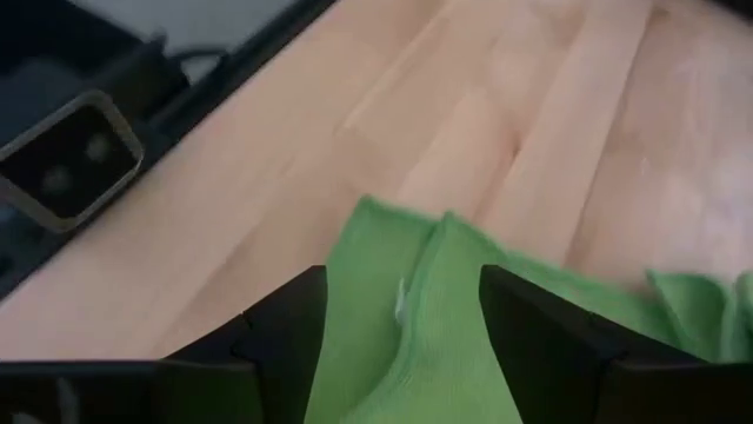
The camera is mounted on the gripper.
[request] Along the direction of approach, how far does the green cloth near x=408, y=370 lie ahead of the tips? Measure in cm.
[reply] 3.2 centimetres along the approach axis.
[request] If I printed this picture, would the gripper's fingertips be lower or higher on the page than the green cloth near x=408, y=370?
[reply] In the picture, the gripper's fingertips appear higher than the green cloth near x=408, y=370.
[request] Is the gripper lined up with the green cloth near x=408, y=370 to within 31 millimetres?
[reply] no
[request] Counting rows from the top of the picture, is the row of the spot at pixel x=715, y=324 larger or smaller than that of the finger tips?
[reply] The row number is larger for the spot at pixel x=715, y=324.
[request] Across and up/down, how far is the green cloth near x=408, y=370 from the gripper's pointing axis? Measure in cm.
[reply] It's 0.4 centimetres right and 6.3 centimetres down.
